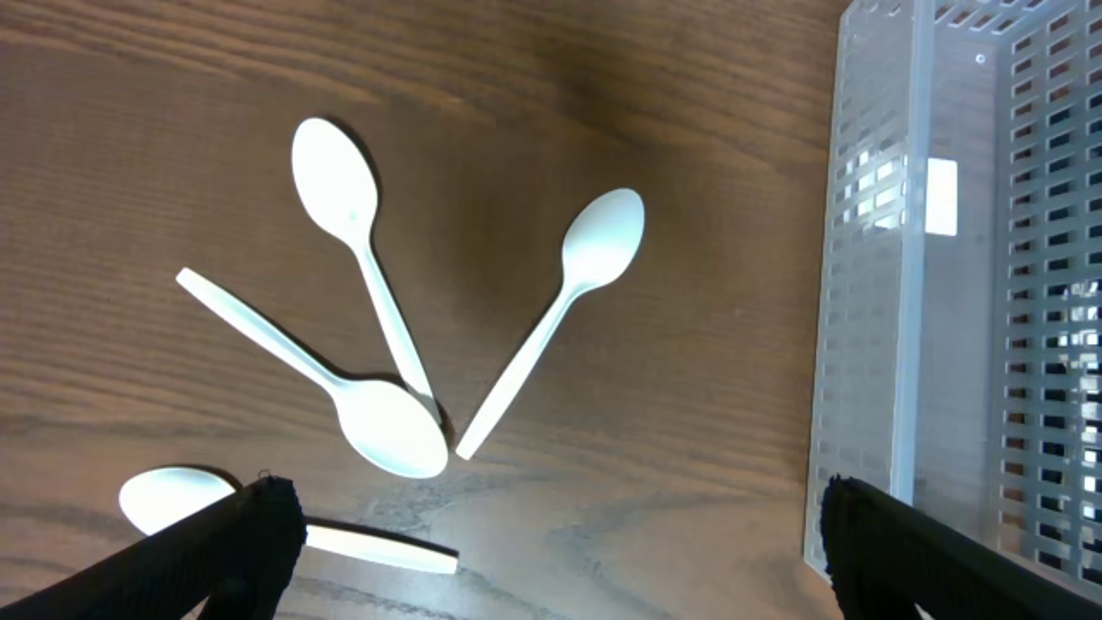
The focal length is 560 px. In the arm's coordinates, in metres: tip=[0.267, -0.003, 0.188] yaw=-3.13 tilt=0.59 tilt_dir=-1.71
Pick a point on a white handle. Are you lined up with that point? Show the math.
White handle: pixel (228, 307)
Where the gripper would land: (515, 421)
Gap right in the image ≈ -0.148 m
Gap up in the image ≈ 0.058 m
Image right, in the arm's axes = (cos(yaw), sin(yaw)) = (cos(-3.13), sin(-3.13)) = (-1.000, -0.012)
Image up, in the arm's axes = (-sin(yaw), cos(yaw)) = (0.012, -1.000)
Move = gap right × image right + gap up × image up = -0.148 × (-1.000, -0.012) + 0.058 × (0.012, -1.000) = (0.149, -0.056) m
New position = tip + move = (0.267, -0.003) + (0.149, -0.056) = (0.416, -0.059) m
Length of the move = √(0.149² + (-0.056)²) = 0.159 m
Lined up (within 0.02 m)? 0.159 ≥ 0.02, so no
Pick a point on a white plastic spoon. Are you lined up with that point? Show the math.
White plastic spoon: pixel (603, 240)
Where the gripper would land: (515, 421)
Gap right in the image ≈ 0.046 m
Gap up in the image ≈ 0.097 m
Image right, in the arm's axes = (cos(yaw), sin(yaw)) = (cos(-3.13), sin(-3.13)) = (-1.000, -0.012)
Image up, in the arm's axes = (-sin(yaw), cos(yaw)) = (0.012, -1.000)
Move = gap right × image right + gap up × image up = 0.046 × (-1.000, -0.012) + 0.097 × (0.012, -1.000) = (-0.045, -0.098) m
New position = tip + move = (0.267, -0.003) + (-0.045, -0.098) = (0.222, -0.101) m
Length of the move = √((-0.045)² + (-0.098)²) = 0.108 m
Lined up (within 0.02 m)? 0.108 ≥ 0.02, so no
